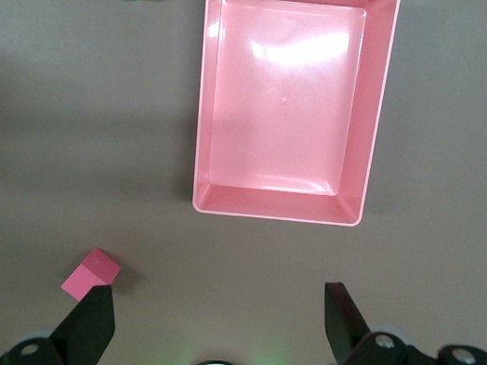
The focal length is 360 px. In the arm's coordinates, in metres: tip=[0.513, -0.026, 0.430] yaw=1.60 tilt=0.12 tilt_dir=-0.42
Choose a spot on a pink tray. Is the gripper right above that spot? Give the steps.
Pink tray: pixel (375, 110)
Where the gripper would land: (247, 134)
Offset right in the picture ≈ 0.177 m
Offset up in the picture ≈ 0.047 m
Picture right, in the arm's axes = (cos(yaw), sin(yaw)) = (cos(1.60), sin(1.60)) = (-0.029, 1.000)
Picture up, in the arm's axes = (-sin(yaw), cos(yaw)) = (-1.000, -0.029)
Move = offset right · picture right + offset up · picture up = 0.177 · (-0.029, 1.000) + 0.047 · (-1.000, -0.029) = (-0.052, 0.176) m
Goal = tip + move = (0.513, -0.026) + (-0.052, 0.176) = (0.461, 0.150) m
Distance to move = √((-0.052)² + 0.176²) = 0.184 m
Lined up (within 0.02 m)? 0.184 ≥ 0.02, so no
